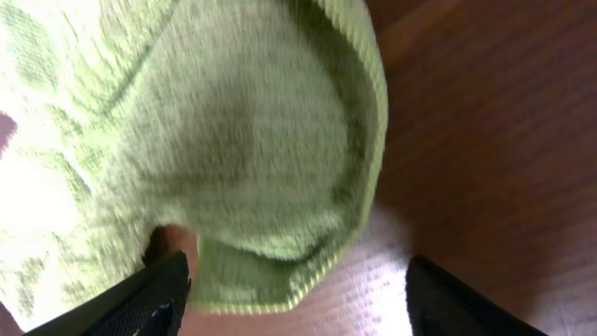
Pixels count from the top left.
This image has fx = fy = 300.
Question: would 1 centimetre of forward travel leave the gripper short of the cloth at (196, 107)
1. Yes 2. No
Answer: 1

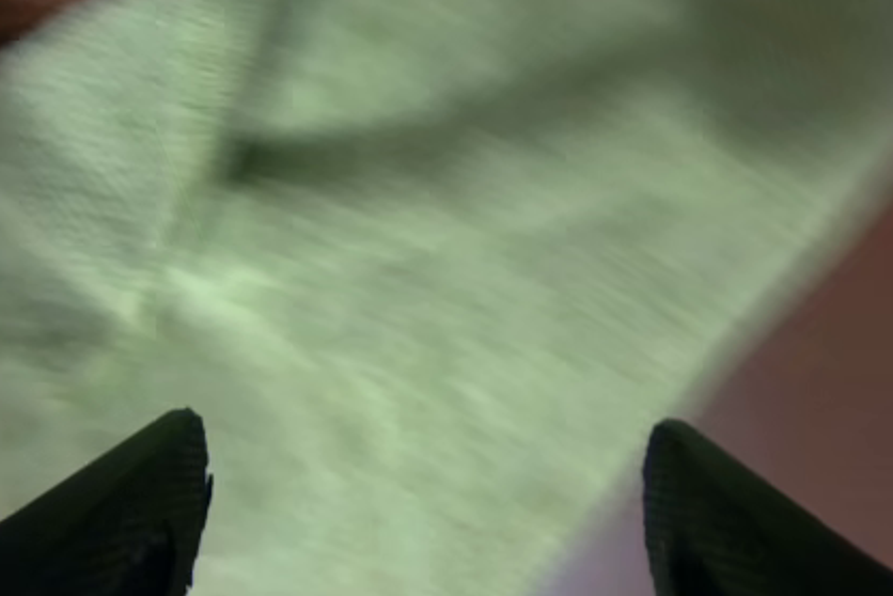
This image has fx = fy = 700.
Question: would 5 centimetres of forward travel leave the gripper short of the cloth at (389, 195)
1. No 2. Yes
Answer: 2

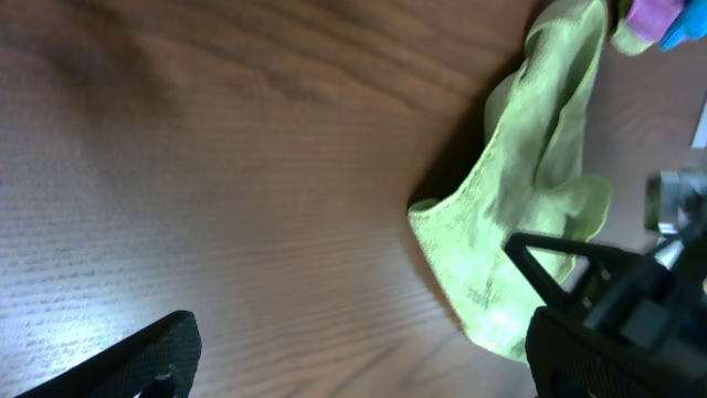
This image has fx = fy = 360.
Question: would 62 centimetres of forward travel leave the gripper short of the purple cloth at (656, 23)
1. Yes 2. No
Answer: 2

